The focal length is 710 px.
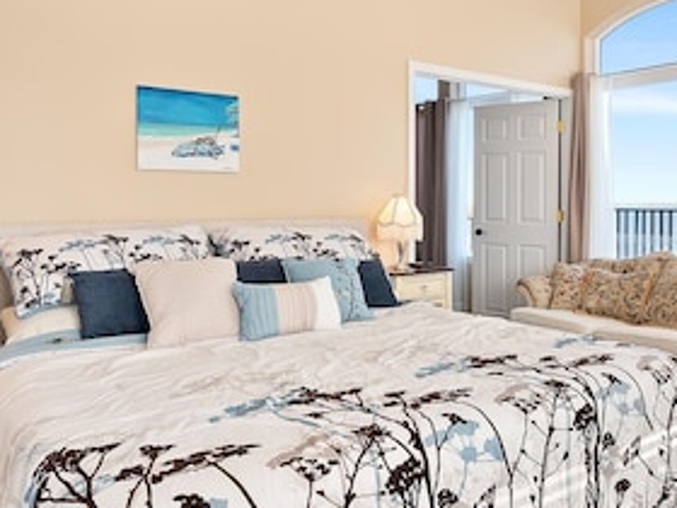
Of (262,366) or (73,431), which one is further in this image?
(262,366)

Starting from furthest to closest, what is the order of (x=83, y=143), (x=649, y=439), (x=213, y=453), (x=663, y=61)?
(x=663, y=61) > (x=83, y=143) > (x=649, y=439) > (x=213, y=453)

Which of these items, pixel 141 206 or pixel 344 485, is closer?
pixel 344 485

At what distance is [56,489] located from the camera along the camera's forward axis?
1.59 meters

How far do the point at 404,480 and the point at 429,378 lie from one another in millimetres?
501

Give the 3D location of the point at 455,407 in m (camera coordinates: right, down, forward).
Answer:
(0.34, 0.43, 1.95)

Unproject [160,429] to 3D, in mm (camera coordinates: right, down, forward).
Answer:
(-416, 429, 1835)

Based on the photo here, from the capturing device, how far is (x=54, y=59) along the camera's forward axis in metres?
3.55

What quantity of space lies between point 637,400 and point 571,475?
397mm

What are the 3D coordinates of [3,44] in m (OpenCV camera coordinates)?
(-1.44, -0.93, 3.44)

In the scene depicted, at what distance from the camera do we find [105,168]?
3697mm

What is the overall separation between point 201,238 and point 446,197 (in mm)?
3488

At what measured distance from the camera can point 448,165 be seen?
261 inches

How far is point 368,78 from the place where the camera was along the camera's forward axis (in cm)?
451

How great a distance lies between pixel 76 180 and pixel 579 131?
146 inches

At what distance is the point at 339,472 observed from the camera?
65.2 inches

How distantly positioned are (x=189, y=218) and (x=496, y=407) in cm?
236

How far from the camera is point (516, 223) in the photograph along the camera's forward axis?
5.93 metres

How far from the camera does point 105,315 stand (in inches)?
120

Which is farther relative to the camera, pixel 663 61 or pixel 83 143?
pixel 663 61

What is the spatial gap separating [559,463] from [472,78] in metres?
3.50

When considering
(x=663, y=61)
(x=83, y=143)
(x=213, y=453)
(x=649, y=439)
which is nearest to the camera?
(x=213, y=453)

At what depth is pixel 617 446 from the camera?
2209mm
